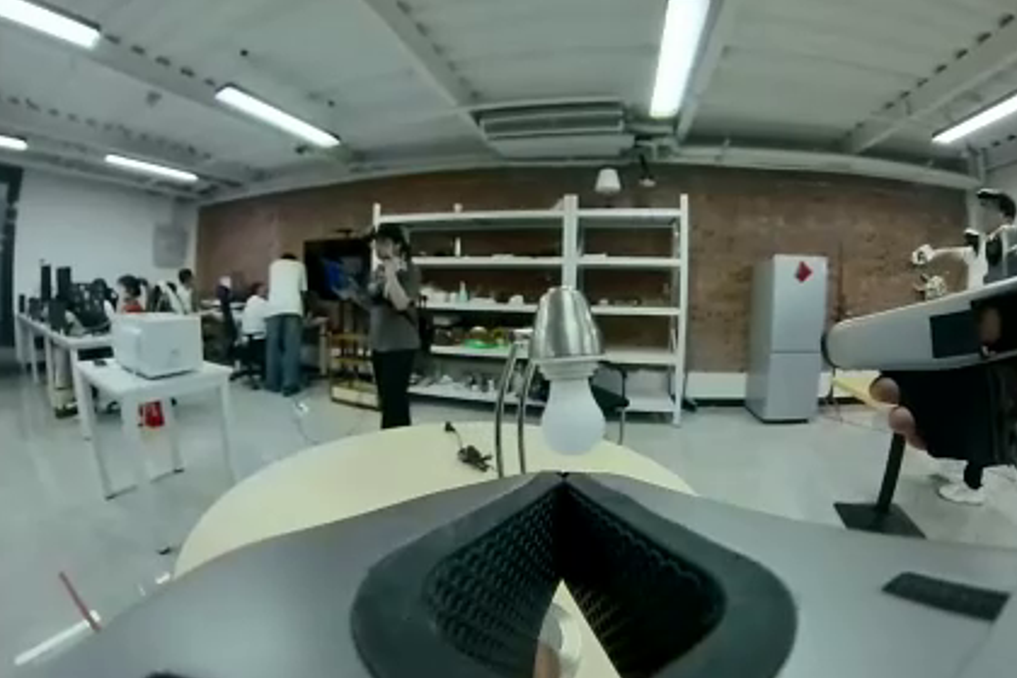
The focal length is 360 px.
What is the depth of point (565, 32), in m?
2.11
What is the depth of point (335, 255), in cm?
379.3
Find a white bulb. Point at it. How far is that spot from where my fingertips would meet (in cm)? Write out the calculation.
Where the fingertips would meet: at (581, 465), depth ~ 11.0 cm
White bulb: at (570, 422), depth ~ 26.2 cm
Forward = object depth - fingertip depth = 26.2 - 11.0 = 15.2 cm
Right of the fingertips ~ 0.2 cm
Down from the fingertips ~ 4.0 cm
Distance = sqrt(forward**2 + right**2 + down**2) = sqrt(15.2**2 + 0.2**2 + 4.0**2) = 15.7 cm
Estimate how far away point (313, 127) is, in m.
2.52
